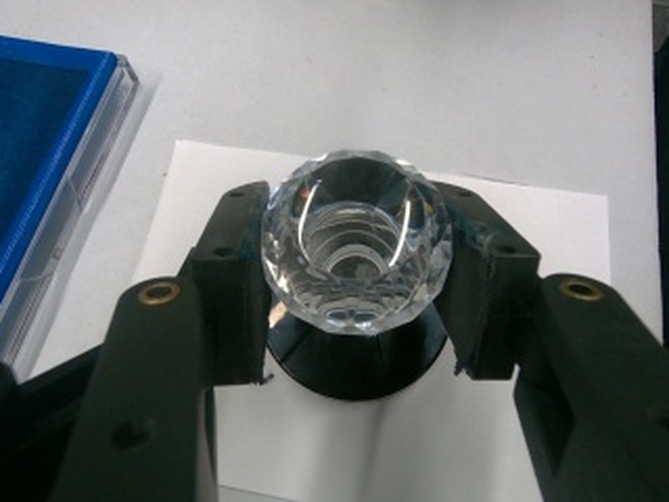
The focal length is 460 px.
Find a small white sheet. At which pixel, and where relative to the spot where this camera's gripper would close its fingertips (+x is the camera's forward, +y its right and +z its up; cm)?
(538,222), offset (3.9, 6.3, 0.5)

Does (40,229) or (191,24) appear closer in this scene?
(40,229)

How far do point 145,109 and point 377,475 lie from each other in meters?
0.148

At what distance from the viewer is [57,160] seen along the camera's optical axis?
0.144 meters

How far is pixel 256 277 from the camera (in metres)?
0.085

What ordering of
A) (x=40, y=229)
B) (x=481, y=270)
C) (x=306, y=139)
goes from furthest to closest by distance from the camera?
(x=306, y=139)
(x=40, y=229)
(x=481, y=270)

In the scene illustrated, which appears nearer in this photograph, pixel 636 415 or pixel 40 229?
pixel 636 415

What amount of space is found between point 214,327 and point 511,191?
0.112m

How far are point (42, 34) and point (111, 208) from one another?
9.1 cm

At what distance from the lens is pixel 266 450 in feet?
0.411

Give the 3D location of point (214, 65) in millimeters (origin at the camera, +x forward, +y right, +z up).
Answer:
(174, -47, 72)

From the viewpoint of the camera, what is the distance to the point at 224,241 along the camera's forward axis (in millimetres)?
84

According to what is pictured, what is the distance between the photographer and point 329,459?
12.4 centimetres

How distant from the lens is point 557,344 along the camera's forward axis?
6.8cm

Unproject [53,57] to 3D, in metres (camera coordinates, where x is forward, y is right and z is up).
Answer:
(0.159, -0.101, 0.069)

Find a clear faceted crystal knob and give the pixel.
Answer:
(356, 245)

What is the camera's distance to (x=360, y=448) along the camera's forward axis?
0.410ft

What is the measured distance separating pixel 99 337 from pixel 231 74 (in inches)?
4.16

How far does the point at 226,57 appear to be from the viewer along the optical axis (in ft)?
0.575
